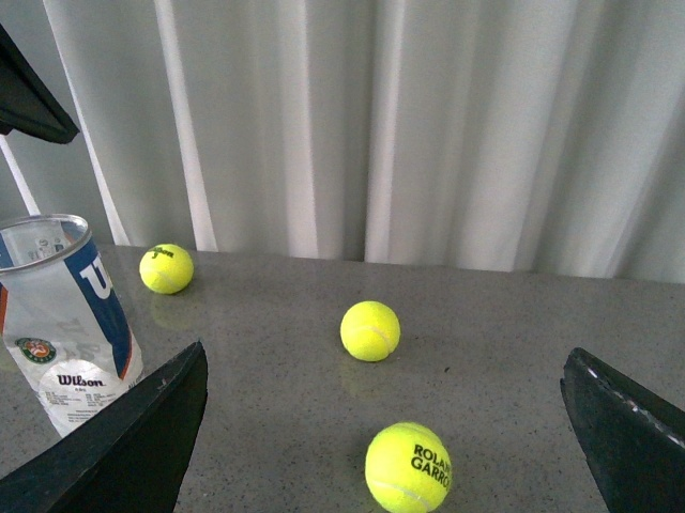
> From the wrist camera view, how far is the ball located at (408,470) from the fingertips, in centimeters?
Approx. 25.3 centimeters.
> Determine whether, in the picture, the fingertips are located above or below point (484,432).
Above.
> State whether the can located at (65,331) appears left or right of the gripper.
Left.
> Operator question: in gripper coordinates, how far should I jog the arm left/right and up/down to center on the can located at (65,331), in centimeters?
Left by 19.7 centimeters / down by 11.6 centimeters.
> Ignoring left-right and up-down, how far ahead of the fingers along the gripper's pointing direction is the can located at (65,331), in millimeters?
Approx. 149 millimeters.
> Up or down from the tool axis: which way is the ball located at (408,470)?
Down.
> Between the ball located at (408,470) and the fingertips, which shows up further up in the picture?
The fingertips.
